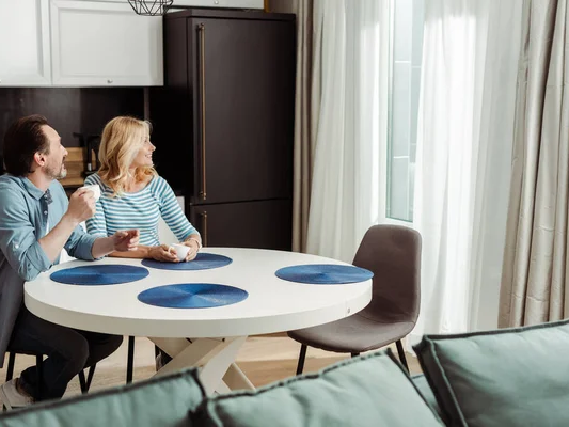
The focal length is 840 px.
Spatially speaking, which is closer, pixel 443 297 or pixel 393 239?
pixel 393 239

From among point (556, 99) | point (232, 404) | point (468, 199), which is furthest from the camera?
point (468, 199)

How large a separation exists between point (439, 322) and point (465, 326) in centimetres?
17

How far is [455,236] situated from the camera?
13.2 feet

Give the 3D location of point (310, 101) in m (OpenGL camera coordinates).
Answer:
(0.15, 0.66, -4.96)

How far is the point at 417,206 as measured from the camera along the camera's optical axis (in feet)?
13.8

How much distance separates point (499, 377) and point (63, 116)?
3.70 m

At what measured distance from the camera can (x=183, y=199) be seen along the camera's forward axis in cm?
477

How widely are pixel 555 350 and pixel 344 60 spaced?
118 inches

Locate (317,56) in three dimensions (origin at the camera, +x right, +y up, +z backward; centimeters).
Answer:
(19, 90, -481)

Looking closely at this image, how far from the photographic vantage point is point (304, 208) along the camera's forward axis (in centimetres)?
506

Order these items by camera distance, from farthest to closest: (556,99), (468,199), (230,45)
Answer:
(230,45) → (468,199) → (556,99)

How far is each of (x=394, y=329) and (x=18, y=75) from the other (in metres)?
2.46

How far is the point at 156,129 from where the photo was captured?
507cm

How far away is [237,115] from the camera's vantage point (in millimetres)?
4809

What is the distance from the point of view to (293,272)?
9.94 feet

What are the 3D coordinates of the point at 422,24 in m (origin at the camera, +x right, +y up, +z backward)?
(0.69, 0.95, -4.24)

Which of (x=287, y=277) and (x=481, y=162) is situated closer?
(x=287, y=277)

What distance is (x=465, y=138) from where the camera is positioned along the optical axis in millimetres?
3898

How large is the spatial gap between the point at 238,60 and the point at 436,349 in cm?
323

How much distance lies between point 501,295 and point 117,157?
5.61 feet

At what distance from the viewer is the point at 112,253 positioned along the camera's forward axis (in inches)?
130

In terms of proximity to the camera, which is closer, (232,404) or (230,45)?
(232,404)
